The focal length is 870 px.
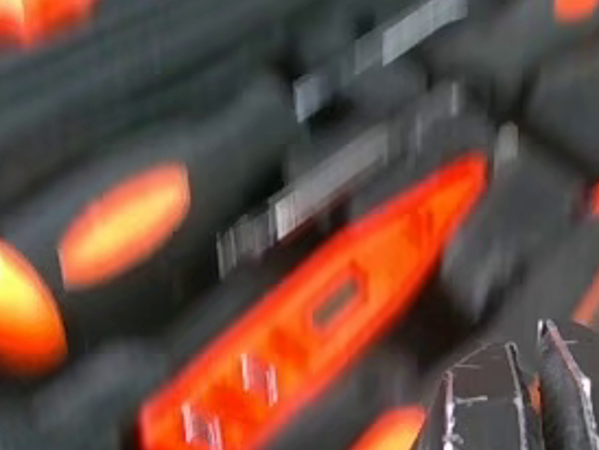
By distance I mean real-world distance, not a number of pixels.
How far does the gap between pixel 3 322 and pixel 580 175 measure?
149 mm

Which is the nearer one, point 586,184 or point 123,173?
point 123,173

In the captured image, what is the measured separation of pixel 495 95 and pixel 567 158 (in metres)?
0.026

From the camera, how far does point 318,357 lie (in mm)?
154

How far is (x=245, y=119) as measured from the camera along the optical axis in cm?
19.2

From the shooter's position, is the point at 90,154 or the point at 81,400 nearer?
the point at 81,400

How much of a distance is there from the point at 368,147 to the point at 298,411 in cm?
7.6

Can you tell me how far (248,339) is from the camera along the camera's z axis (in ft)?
0.498

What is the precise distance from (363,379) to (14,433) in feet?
0.185

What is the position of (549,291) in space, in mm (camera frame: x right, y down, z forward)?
(52, 14, 174)

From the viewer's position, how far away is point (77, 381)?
0.475 feet

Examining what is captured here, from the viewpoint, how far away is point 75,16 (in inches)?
7.56

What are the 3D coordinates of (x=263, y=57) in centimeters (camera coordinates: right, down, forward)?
(-0.8, -3.8, 21.0)

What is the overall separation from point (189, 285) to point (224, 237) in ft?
0.043

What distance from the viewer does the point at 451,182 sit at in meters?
0.198

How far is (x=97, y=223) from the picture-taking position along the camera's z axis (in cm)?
16.0

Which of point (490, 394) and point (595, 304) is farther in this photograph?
point (595, 304)

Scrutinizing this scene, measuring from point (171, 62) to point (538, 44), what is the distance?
0.108m

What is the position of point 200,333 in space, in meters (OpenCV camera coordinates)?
(-0.017, 0.019, 0.157)

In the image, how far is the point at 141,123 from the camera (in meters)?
0.185

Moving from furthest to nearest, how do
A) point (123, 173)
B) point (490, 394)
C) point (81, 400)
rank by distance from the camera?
point (123, 173), point (81, 400), point (490, 394)

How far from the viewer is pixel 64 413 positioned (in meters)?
0.139

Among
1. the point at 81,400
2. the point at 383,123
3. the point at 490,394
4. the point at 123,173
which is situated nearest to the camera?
the point at 490,394
